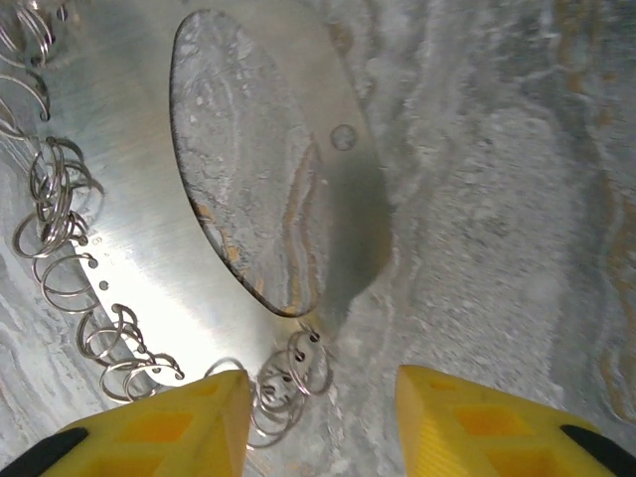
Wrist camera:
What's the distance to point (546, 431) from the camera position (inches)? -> About 2.4 inches from the camera.
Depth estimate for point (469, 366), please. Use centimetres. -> About 14.6 centimetres.
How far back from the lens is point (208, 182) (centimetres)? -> It's 14.5 centimetres away.
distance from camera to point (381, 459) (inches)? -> Roughly 6.1 inches.
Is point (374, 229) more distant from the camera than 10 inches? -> No.
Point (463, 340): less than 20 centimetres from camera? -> Yes.
